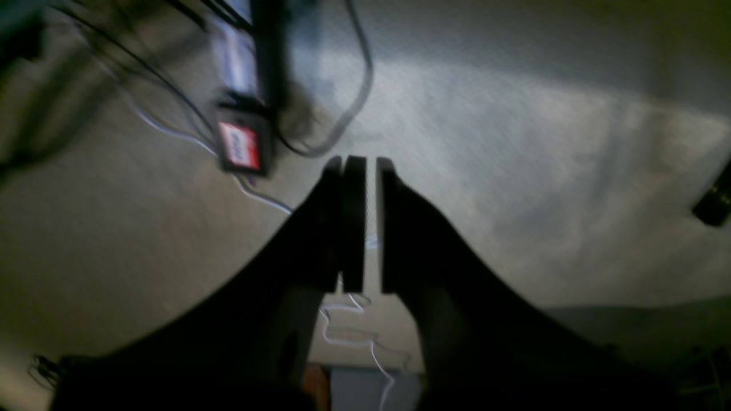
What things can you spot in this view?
Dark gripper fingers, thin cords, a black object with a red label, a pale surface

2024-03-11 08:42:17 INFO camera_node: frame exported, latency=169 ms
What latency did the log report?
169 ms

How far does the spot at column 513, row 170 lie from the point of view of this shot? Reply in plain English.
In camera coordinates, the spot at column 513, row 170 has a depth of 72cm.

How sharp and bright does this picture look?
It is dim and rather blurry, with dark shadows around the edges.

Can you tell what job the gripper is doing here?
Unclear; perhaps handling a thin cord

